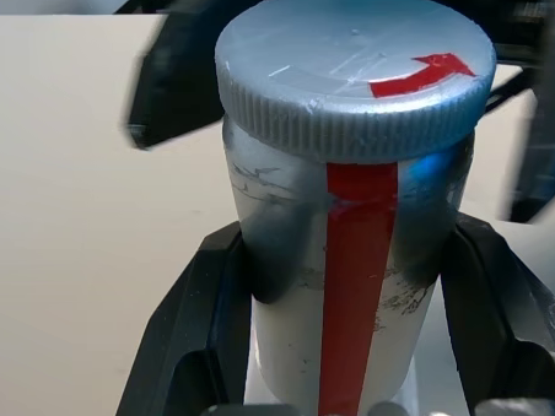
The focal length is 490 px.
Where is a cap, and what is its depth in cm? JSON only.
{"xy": [348, 74], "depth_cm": 8.3}
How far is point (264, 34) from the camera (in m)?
0.093
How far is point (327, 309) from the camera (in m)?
0.110
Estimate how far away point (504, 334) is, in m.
0.081
